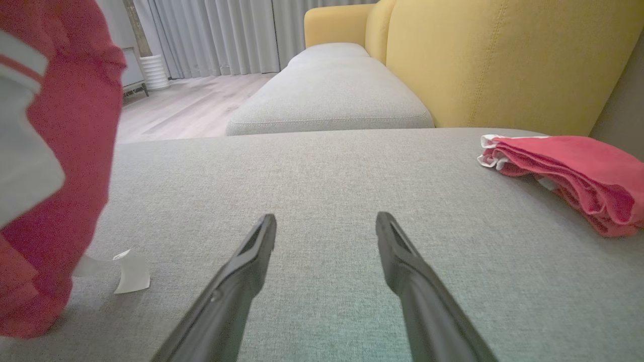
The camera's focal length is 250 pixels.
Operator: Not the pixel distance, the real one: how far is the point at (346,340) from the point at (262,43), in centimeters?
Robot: The direct distance between the point at (346,340) and the point at (262,43) works out to 393 cm.
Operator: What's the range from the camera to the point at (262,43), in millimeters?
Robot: Measured from the camera, the point at (262,43) is 3306 mm away.
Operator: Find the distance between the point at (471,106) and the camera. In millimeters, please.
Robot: Looking through the camera, the point at (471,106) is about 537 mm away.
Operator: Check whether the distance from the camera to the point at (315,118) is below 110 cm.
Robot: Yes.
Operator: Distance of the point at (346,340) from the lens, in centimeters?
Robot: The depth of the point at (346,340) is 15 cm.
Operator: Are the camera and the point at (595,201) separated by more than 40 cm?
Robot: No.
